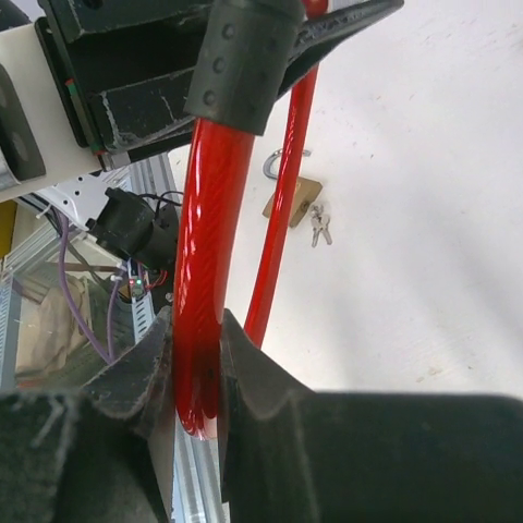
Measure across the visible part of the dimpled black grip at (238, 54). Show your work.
Physical size ≈ 1.8 cm
Endpoints: (204, 43), (285, 70)
Apparent size = √((285 − 204)² + (70 − 43)²) = 85 px
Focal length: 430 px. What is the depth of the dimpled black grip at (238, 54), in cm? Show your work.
Distance from the camera = focal length × physical size ÷ apparent size = 430 × 1.8 ÷ 85 = 9.1 cm
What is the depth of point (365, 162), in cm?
51.4
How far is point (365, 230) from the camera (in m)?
0.472
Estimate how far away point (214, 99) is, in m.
0.086
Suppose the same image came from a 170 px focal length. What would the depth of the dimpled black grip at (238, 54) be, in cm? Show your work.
Distance from the camera = focal length × physical size ÷ apparent size = 170 × 1.8 ÷ 85 = 3.6 cm
